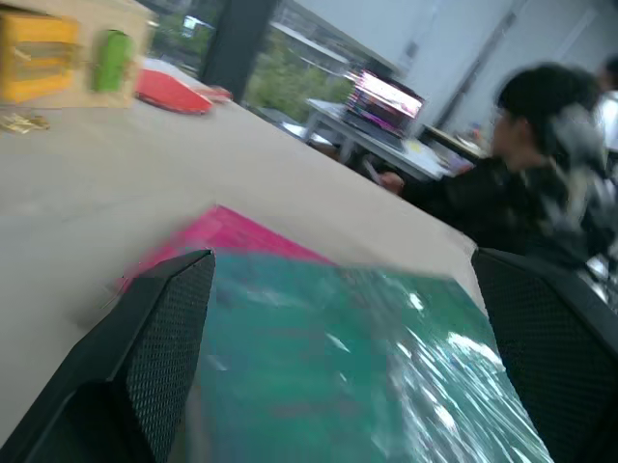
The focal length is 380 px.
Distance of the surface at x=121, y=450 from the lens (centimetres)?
5.9 cm.
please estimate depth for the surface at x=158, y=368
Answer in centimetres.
6.6 cm.
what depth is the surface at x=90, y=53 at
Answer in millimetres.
415 mm.
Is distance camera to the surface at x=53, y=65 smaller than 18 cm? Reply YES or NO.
NO.
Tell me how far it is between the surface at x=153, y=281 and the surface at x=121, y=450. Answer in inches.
1.2 in.
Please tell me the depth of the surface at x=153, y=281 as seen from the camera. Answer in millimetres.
75 mm.
